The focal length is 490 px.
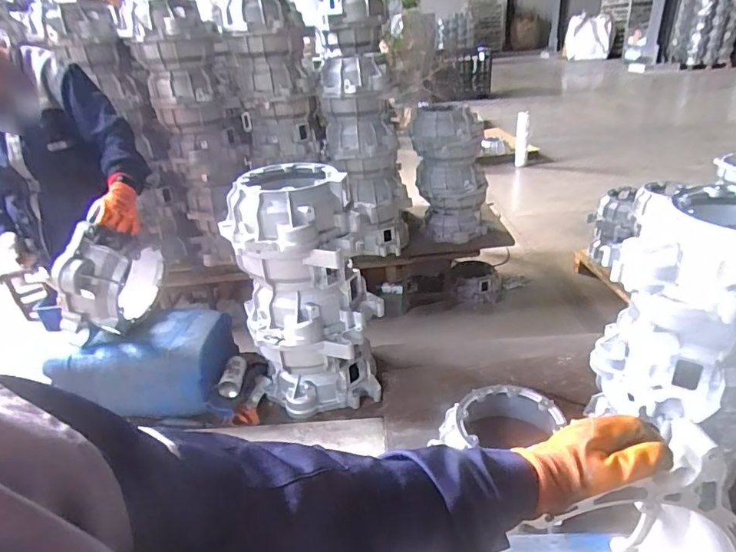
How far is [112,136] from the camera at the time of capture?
4.667ft

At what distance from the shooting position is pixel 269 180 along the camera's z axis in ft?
4.408

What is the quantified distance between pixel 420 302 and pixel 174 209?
1404mm

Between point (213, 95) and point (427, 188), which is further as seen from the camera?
point (427, 188)

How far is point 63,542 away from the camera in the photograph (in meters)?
0.163

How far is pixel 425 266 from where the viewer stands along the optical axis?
2602 mm

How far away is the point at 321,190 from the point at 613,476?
912 mm

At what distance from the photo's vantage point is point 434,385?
144.7cm

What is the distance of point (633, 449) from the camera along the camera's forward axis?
1.401 feet

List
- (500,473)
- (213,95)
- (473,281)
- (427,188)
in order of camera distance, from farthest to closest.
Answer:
(473,281) → (427,188) → (213,95) → (500,473)

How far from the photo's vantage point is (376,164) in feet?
7.423

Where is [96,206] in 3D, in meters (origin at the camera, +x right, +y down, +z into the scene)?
(-0.680, -0.172, 1.262)

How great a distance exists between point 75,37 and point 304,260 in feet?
4.996

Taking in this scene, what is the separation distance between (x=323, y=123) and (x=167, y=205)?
86.8 cm

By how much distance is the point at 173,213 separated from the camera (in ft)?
8.037

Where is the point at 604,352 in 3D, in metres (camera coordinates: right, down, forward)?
(0.523, 0.169, 1.050)

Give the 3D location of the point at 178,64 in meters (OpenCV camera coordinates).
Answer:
(-0.740, -0.824, 1.997)

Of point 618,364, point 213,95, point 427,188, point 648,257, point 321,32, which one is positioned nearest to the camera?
point 648,257

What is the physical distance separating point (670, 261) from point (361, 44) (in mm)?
1852

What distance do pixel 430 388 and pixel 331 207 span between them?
2.042ft

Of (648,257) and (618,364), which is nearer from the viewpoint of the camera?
(648,257)

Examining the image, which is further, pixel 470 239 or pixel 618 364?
pixel 470 239

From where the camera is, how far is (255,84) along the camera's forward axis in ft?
7.013
